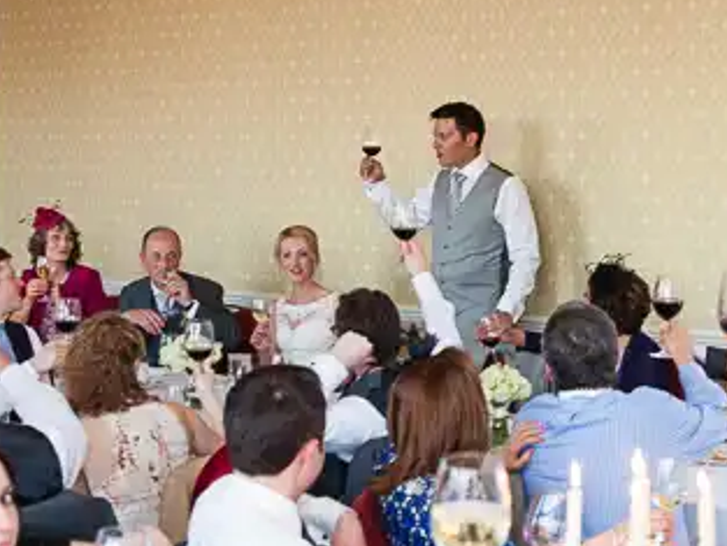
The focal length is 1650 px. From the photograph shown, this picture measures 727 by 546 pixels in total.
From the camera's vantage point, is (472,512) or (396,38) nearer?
(472,512)

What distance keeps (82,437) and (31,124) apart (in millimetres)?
6159

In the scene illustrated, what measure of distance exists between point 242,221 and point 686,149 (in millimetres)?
2882

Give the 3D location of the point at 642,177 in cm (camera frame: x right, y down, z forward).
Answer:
(127, -43, 751)

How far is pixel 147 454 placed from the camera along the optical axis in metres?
4.86

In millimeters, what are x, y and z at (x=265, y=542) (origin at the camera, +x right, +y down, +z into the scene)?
(-183, 506, 3092)

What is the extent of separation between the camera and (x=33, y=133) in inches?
412

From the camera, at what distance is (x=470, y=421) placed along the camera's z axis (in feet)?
12.8

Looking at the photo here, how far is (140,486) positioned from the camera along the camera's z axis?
4834mm

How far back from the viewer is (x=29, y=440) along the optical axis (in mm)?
3809

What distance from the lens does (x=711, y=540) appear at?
114 inches

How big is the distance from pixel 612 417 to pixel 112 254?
6.07 meters

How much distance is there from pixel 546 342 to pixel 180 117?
5.44 metres

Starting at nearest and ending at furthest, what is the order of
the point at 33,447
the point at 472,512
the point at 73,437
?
1. the point at 472,512
2. the point at 33,447
3. the point at 73,437

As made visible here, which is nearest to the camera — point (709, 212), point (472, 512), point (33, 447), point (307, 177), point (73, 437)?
point (472, 512)

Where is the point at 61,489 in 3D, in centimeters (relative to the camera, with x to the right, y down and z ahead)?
(-71, 51, 391)

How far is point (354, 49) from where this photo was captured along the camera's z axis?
28.5 feet

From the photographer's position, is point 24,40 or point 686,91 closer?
point 686,91

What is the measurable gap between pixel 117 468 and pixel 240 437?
1.67m

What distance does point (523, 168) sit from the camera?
7921mm

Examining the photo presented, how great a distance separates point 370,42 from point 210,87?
121 cm

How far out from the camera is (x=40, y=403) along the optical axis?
4.58 metres

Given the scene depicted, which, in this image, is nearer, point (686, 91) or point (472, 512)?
point (472, 512)
